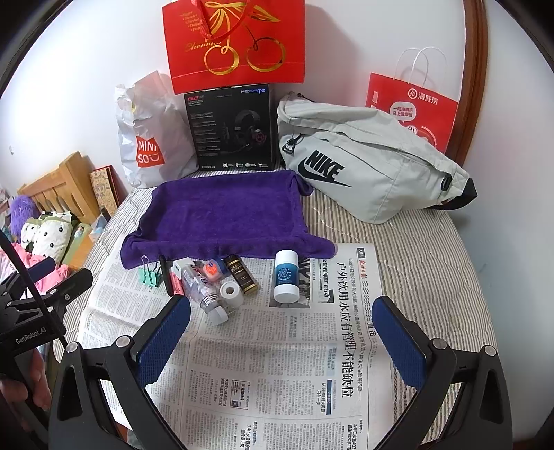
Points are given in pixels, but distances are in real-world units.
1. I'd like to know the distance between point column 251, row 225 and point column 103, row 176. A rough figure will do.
77 centimetres
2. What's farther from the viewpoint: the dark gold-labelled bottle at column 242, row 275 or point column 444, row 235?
point column 444, row 235
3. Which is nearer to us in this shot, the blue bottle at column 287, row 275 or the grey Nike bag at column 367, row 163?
the blue bottle
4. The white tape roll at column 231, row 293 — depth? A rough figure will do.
30 centimetres
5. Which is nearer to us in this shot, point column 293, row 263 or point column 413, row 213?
point column 293, row 263
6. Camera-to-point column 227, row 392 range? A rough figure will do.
21 centimetres
